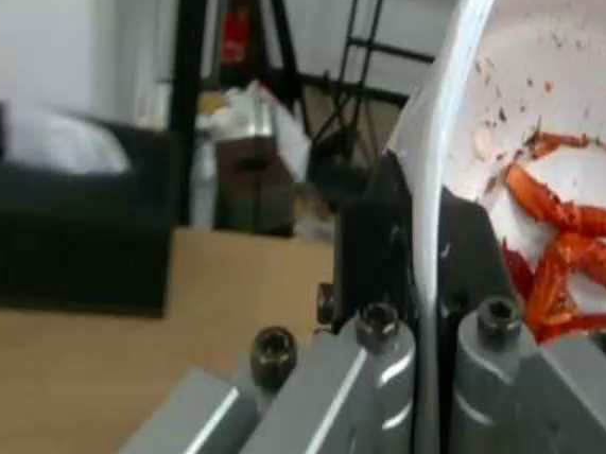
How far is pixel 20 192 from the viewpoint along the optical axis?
1.534 ft

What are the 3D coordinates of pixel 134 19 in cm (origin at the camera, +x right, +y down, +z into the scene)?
(-23.7, -22.2, 75.0)

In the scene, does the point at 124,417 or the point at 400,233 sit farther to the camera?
the point at 124,417

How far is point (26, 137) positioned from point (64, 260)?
0.094 metres

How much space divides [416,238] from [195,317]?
0.457 m

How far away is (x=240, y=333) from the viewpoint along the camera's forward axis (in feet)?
1.800

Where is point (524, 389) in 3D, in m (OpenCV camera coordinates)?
(0.040, 0.022, 0.091)

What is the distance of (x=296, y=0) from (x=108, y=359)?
8.488 ft

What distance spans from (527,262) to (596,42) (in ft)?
0.246

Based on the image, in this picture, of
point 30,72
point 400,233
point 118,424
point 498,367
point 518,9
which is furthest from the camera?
point 30,72

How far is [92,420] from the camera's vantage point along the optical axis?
0.455 meters

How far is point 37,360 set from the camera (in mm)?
481

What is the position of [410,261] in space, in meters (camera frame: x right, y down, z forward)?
(0.025, 0.006, 0.118)

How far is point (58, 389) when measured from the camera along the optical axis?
1.530 feet

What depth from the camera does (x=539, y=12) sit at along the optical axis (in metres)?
0.195

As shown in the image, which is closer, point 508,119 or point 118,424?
point 508,119

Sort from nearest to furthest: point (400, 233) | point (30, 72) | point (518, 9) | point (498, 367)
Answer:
point (498, 367) < point (400, 233) < point (518, 9) < point (30, 72)

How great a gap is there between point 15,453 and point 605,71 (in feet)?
1.472

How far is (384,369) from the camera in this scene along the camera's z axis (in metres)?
0.099

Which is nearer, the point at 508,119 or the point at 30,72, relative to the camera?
the point at 508,119

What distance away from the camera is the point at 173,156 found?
564 millimetres

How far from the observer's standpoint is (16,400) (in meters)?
0.454

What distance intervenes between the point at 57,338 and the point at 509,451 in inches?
18.94
